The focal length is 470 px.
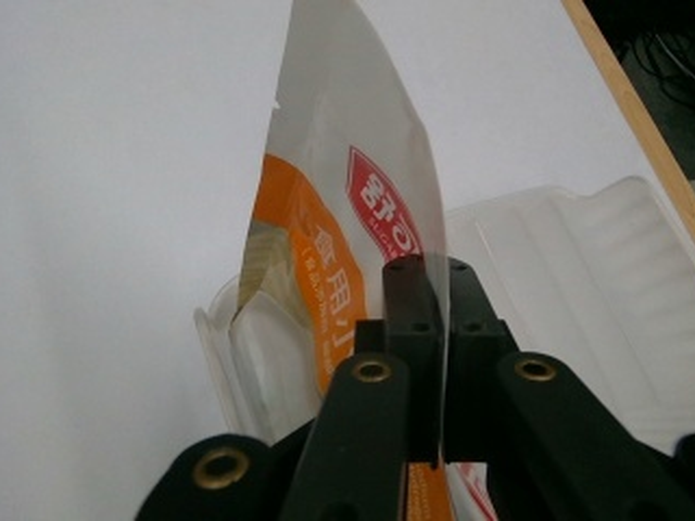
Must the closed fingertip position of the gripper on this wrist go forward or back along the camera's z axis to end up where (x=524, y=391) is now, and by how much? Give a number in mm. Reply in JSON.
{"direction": "back", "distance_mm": 48}

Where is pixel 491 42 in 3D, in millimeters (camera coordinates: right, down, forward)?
(123, -186, 391)

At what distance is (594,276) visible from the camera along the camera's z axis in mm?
293

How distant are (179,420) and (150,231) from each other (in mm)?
101

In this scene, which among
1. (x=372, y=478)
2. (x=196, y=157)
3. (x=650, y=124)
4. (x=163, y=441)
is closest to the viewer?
(x=372, y=478)

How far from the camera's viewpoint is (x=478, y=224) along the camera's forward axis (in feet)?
1.033

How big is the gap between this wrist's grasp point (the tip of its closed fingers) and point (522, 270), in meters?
0.220

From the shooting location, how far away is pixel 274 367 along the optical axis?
0.246 m

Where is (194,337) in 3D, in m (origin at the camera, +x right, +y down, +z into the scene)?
(-0.079, 0.040, 0.251)

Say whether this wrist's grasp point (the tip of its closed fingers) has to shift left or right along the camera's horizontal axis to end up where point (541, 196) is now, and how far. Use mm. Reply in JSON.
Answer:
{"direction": "right", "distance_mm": 113}

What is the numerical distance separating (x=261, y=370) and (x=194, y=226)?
0.295 ft

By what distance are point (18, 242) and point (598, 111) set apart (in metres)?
0.431

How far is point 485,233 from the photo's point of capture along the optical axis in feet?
1.031

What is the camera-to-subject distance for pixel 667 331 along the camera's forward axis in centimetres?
26.2

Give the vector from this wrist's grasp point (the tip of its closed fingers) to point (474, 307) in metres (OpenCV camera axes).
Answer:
(0.006, 0.002, -0.026)

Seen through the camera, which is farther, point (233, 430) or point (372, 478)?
point (233, 430)

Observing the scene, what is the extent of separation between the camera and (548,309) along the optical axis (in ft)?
0.993

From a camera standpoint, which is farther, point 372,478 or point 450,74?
point 450,74

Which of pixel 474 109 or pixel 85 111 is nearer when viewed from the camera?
pixel 85 111

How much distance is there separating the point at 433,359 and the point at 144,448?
200 millimetres

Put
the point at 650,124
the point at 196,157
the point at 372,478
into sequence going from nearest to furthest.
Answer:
the point at 372,478 < the point at 196,157 < the point at 650,124

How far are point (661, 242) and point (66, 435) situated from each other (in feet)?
1.043

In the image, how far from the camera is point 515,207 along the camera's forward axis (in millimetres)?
313

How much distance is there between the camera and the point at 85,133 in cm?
27.6

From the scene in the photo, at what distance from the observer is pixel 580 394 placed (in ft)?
0.203

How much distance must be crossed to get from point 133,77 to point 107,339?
160mm

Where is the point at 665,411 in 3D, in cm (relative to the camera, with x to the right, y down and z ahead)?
(20.4, 9.7, 28.5)
